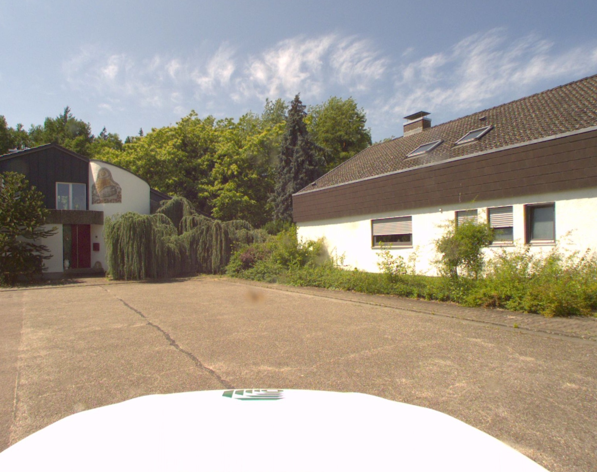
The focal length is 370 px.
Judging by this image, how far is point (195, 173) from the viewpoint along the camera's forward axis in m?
51.9

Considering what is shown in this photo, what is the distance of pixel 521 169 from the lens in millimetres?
11438

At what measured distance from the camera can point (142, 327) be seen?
23.1 feet

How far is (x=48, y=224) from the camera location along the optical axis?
17.9m

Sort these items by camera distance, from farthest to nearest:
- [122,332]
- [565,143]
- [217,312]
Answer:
[565,143], [217,312], [122,332]

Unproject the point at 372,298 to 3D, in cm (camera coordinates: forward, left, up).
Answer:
(1037, -188, -165)

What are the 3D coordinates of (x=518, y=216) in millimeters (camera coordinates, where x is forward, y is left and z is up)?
(11658, -6103, 515)

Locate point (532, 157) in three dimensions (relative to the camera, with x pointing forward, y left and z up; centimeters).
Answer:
(1127, -623, 208)

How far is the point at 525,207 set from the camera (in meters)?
11.6

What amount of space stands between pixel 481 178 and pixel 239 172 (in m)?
37.7

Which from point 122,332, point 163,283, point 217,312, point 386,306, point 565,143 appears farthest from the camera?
point 163,283

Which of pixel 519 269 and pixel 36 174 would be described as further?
pixel 36 174

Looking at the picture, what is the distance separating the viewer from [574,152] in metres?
10.5

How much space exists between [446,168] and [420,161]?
5.78ft

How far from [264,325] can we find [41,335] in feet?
13.8

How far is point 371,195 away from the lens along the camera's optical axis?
15717 millimetres

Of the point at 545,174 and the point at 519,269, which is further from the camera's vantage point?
the point at 545,174

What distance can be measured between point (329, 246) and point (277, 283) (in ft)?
14.2

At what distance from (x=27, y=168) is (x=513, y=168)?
22.1m

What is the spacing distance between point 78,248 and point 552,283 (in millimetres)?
20807

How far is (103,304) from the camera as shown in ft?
32.4

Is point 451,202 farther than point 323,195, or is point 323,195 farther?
point 323,195

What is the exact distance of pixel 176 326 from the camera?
711 cm
